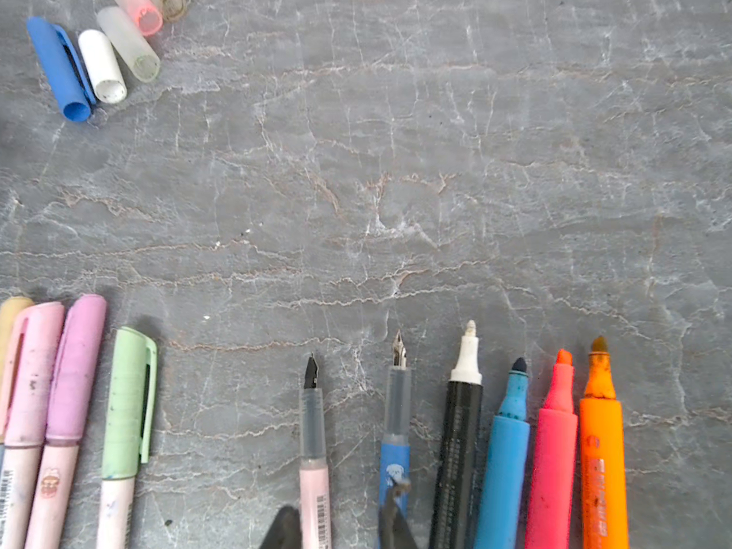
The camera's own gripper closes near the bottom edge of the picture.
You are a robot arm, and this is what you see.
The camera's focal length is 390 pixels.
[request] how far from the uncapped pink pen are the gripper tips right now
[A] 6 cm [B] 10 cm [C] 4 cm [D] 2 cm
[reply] A
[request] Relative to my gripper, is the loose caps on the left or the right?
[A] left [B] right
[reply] A
